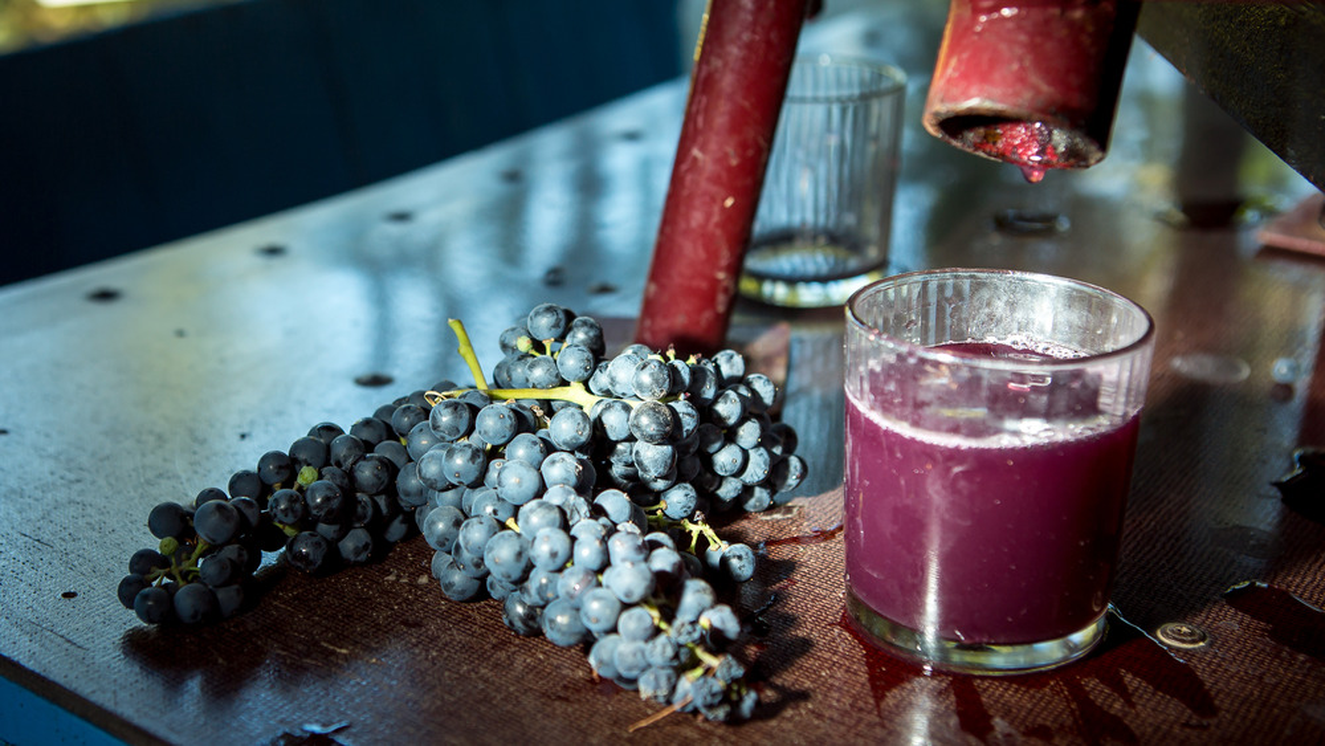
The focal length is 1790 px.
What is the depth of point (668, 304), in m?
0.61
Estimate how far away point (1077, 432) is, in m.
0.45
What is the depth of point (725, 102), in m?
0.58
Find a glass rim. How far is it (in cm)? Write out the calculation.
Position in the image: (1001, 363)
Edge pixels: (847, 313), (1154, 331)
Span in pixels = √((1154 − 847)² + (331 − 313)²) = 308 px
Physical span ≈ 7.6 cm
Depth = focal length × physical span ÷ span in pixels = 1790 × 7.6 ÷ 308 = 44.2 cm
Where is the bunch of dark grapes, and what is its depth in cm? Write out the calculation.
Position in the image: (524, 505)
Edge pixels: (153, 516), (799, 479)
Span in pixels = √((799 − 153)² + (516 − 479)²) = 647 px
Physical span ≈ 18.1 cm
Depth = focal length × physical span ÷ span in pixels = 1790 × 18.1 ÷ 647 = 50.1 cm
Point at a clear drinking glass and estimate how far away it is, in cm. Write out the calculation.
Position in the image: (987, 464)
Edge pixels: (971, 671), (1003, 273)
Span in pixels = √((1003 − 971)² + (671 − 273)²) = 399 px
Physical span ≈ 10.2 cm
Depth = focal length × physical span ÷ span in pixels = 1790 × 10.2 ÷ 399 = 45.8 cm
